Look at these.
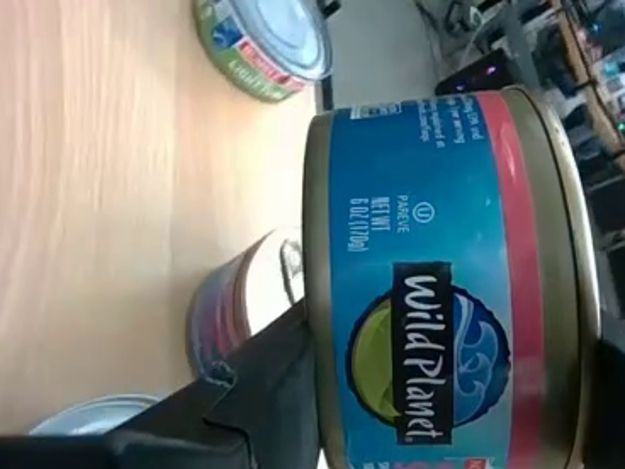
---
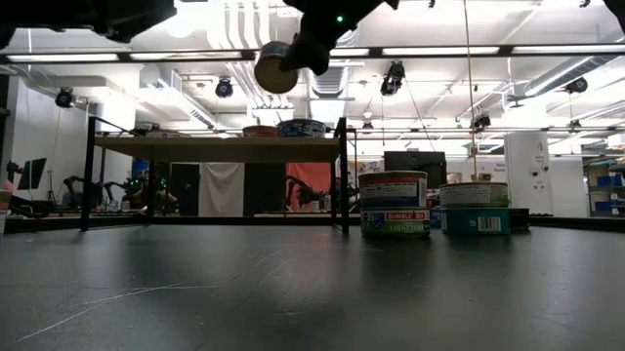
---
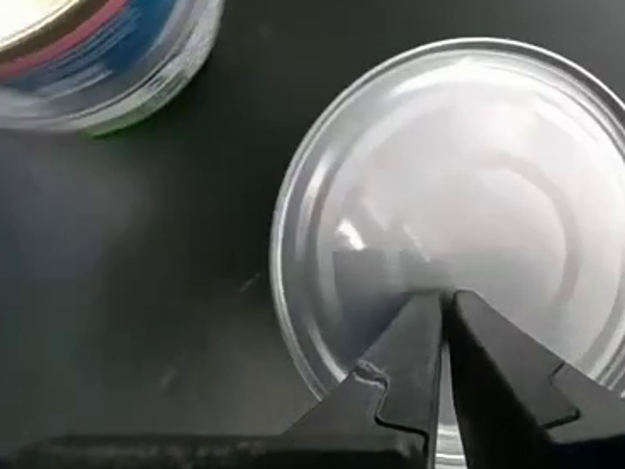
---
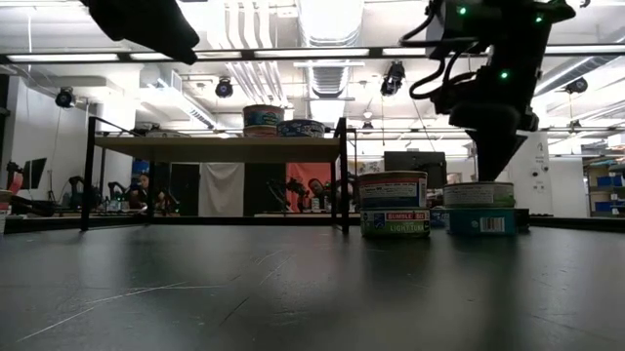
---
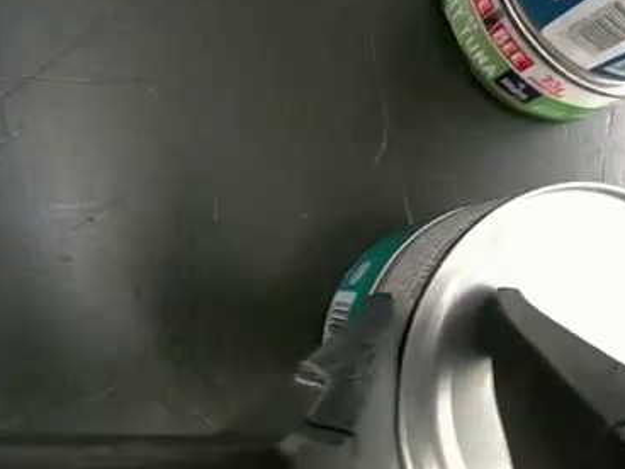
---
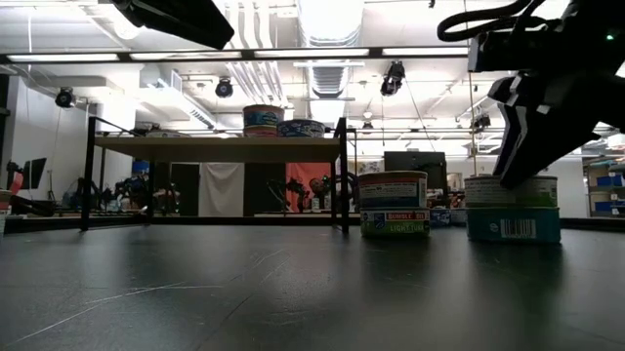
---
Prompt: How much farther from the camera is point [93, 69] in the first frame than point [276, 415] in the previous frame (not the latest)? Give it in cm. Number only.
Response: 20.1

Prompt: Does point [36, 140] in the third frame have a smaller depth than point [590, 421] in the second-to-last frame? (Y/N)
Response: N

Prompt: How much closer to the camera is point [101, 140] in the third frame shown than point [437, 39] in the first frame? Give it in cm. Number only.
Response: 341.9

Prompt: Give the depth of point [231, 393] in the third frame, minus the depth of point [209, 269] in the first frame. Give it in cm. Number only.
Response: -10.0

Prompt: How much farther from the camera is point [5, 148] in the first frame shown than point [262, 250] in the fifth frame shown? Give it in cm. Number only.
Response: 6.5

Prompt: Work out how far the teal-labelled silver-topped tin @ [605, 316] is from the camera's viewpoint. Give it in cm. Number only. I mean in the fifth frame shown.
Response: 11.4

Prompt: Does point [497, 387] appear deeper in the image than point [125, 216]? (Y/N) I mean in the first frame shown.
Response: N

